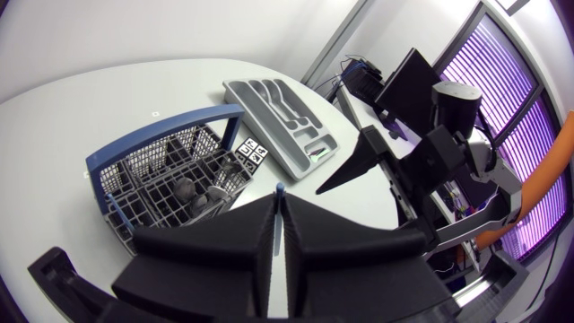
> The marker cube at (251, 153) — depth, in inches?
17.0
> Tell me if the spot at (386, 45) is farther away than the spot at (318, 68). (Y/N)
Y
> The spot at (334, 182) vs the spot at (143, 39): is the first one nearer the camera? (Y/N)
Y
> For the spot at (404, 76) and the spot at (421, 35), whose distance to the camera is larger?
spot at (421, 35)
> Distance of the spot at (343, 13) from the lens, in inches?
41.4
